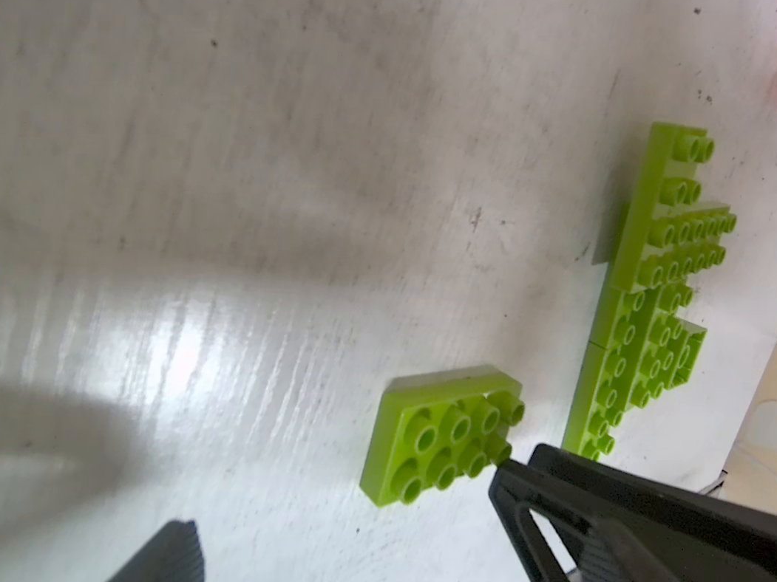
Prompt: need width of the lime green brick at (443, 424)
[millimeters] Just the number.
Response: 36

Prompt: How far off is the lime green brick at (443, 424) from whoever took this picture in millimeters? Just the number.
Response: 159

